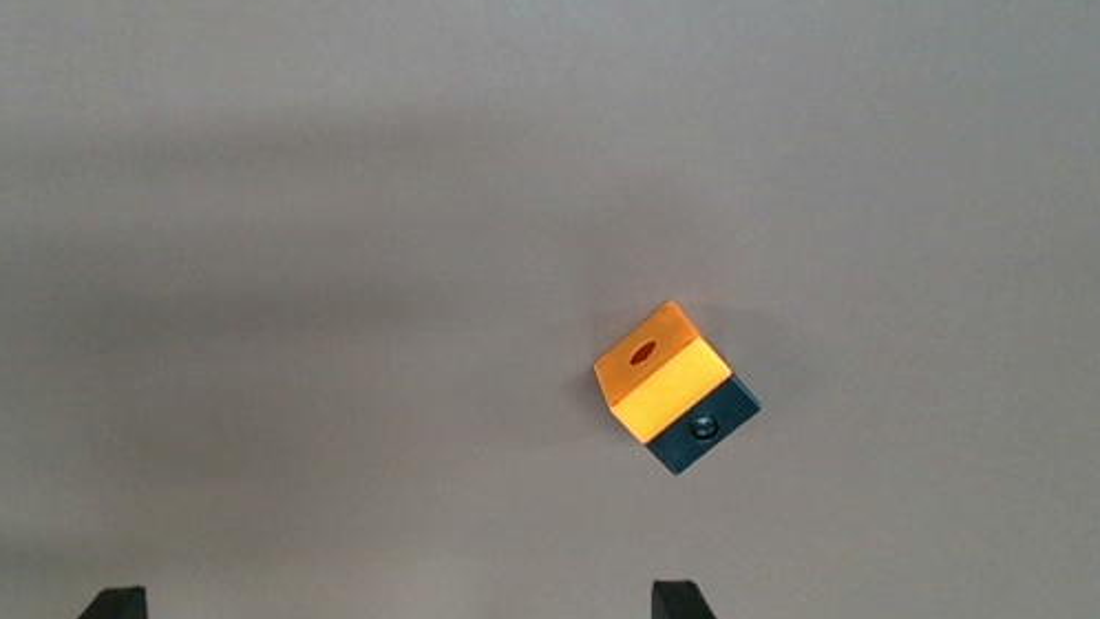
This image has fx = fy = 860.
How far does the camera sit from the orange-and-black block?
531 mm
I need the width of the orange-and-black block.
73 mm
